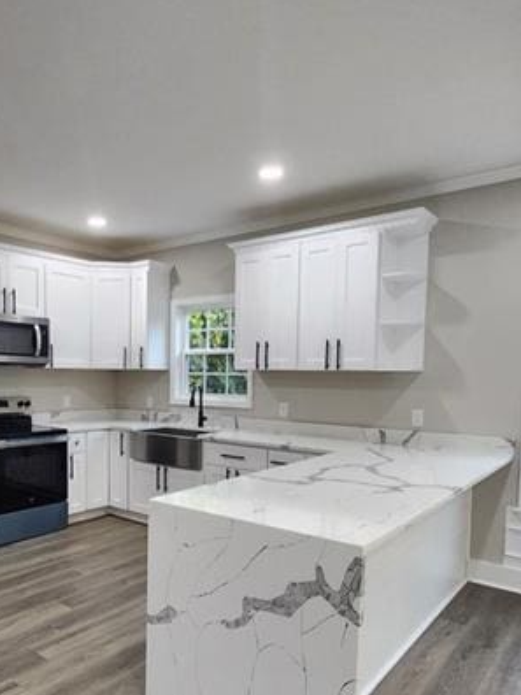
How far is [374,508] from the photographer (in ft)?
7.00

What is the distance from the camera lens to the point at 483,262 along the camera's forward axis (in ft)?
13.1

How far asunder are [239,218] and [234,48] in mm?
2439

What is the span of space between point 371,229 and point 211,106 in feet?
5.18

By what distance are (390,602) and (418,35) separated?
2.41m

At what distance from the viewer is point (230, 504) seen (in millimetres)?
2125

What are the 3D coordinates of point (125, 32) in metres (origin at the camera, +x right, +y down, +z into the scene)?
(-0.54, -1.20, 2.26)

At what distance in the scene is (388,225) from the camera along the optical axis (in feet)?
13.2

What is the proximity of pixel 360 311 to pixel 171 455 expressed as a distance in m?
1.91

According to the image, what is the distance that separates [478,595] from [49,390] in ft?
13.0

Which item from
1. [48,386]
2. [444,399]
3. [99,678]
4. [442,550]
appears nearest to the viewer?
[99,678]

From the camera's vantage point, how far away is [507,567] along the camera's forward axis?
3758 mm

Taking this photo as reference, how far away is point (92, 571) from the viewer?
362cm

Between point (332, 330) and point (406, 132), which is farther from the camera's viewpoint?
point (332, 330)

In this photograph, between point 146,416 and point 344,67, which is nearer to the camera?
point 344,67

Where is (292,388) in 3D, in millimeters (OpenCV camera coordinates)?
(235, 376, 4692)

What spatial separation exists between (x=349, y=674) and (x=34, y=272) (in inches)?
163

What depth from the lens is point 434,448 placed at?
3.98 metres

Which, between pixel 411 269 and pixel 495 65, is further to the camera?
pixel 411 269

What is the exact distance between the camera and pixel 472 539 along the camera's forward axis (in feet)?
12.8

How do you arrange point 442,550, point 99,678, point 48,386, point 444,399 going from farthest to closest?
point 48,386 > point 444,399 > point 442,550 > point 99,678

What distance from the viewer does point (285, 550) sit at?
1851 millimetres

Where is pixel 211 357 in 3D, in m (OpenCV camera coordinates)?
(-0.50, 0.13, 5.31)
